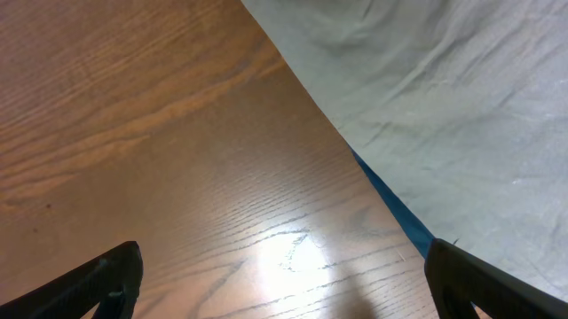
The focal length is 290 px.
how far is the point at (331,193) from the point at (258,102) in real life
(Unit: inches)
roughly 5.1 inches
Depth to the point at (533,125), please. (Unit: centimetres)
roughly 29.3 centimetres
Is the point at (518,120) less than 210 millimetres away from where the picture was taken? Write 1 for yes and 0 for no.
0
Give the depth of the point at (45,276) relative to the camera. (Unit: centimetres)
roughly 37.1 centimetres
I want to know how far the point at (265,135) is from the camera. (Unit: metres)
roughly 0.320 metres
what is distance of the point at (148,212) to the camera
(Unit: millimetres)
roughly 346 millimetres
